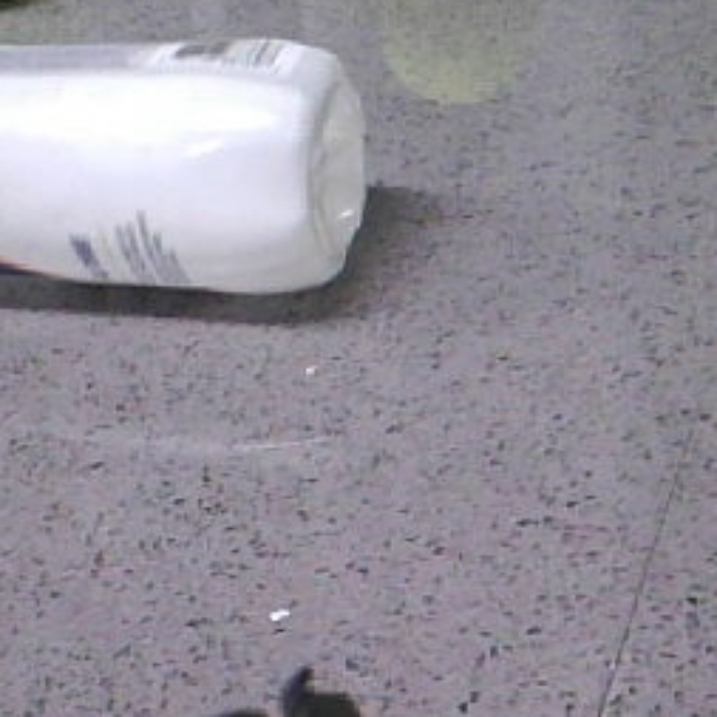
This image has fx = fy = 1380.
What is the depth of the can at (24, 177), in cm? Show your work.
Real size: about 6.8 cm
Endpoints: (24, 46), (24, 273)
Size in pixels = 273 - 46 = 227 px
Distance = focal length * real size / size in pixels = 1380 * 6.8 / 227 = 41.3 cm
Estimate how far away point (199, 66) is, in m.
0.392
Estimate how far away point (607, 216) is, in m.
0.420
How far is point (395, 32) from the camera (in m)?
0.539
